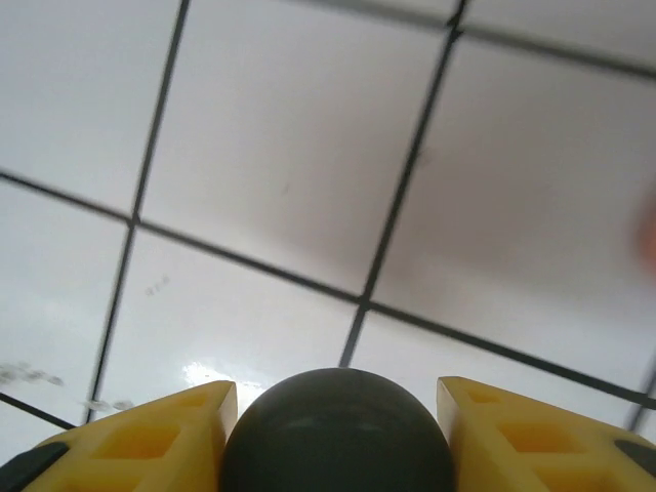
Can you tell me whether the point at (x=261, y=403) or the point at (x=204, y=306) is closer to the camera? the point at (x=261, y=403)
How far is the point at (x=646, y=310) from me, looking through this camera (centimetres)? 13.3 cm
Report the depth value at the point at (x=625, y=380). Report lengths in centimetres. 13.6 cm
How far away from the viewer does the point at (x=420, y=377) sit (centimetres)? 14.9 cm
